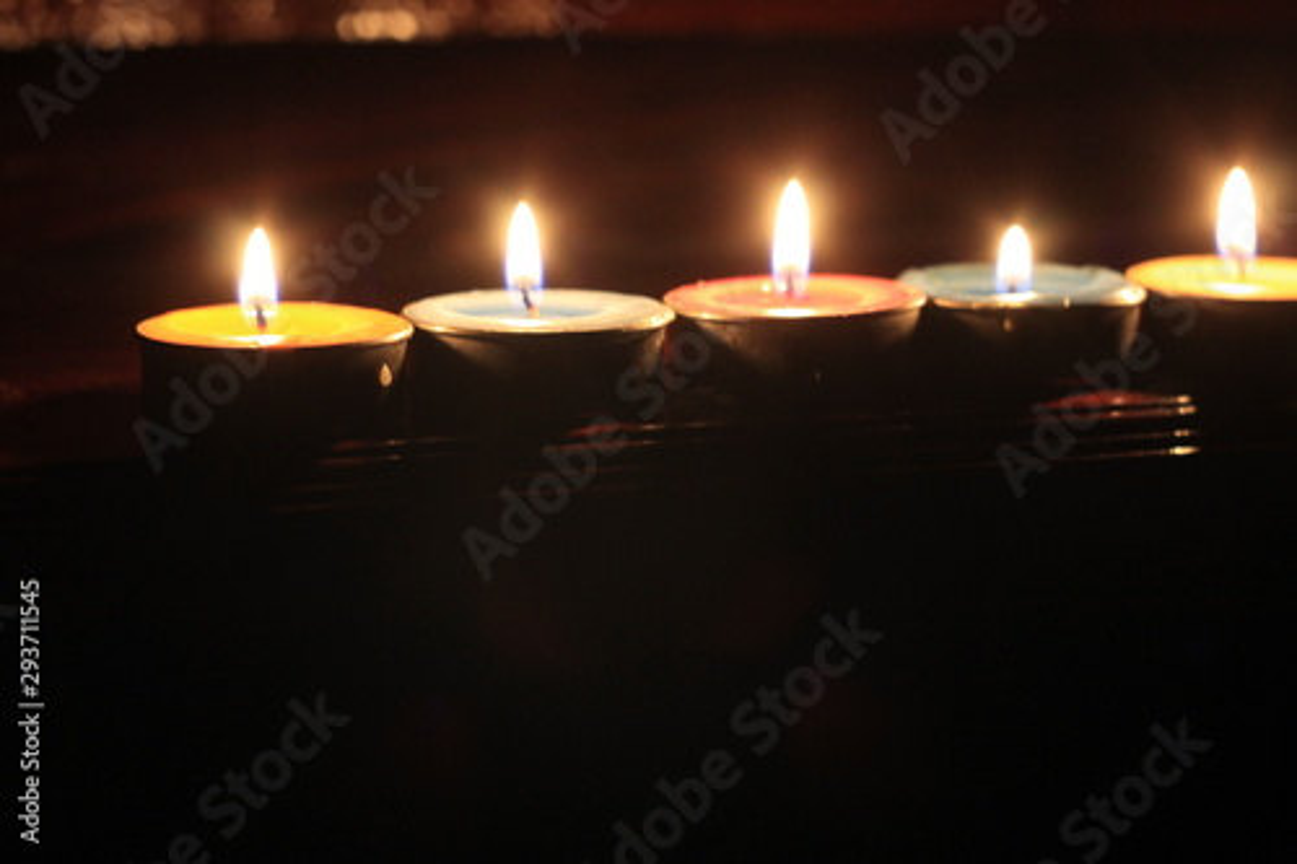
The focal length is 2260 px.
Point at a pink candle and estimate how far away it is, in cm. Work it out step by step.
Position in the image: (797, 320)
Opposite edges: (665, 302), (914, 328)
Size in pixels = √((914 − 665)² + (328 − 302)²) = 250 px
Actual size ≈ 3.7 cm
Distance from the camera = focal length × actual size ÷ size in pixels = 2260 × 3.7 ÷ 250 = 33.4 cm
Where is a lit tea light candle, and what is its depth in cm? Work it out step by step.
Position in the image: (263, 369)
Opposite edges: (143, 387), (405, 343)
Size in pixels = √((405 − 143)² + (387 − 343)²) = 266 px
Actual size ≈ 3.6 cm
Distance from the camera = focal length × actual size ÷ size in pixels = 2260 × 3.6 ÷ 266 = 30.6 cm
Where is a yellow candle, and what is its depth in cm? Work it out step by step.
Position in the image: (278, 330)
Opposite edges: (138, 328), (411, 325)
Size in pixels = √((411 − 138)² + (328 − 325)²) = 273 px
Actual size ≈ 3.8 cm
Distance from the camera = focal length × actual size ÷ size in pixels = 2260 × 3.8 ÷ 273 = 31.5 cm
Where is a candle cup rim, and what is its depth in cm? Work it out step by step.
Position in the image: (546, 328)
Opposite edges: (403, 315), (673, 315)
Size in pixels = 673 − 403 = 270 px
Actual size ≈ 3.9 cm
Distance from the camera = focal length × actual size ÷ size in pixels = 2260 × 3.9 ÷ 270 = 32.6 cm
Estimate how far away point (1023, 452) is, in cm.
33.8
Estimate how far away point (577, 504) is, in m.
0.321
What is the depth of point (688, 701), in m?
0.347
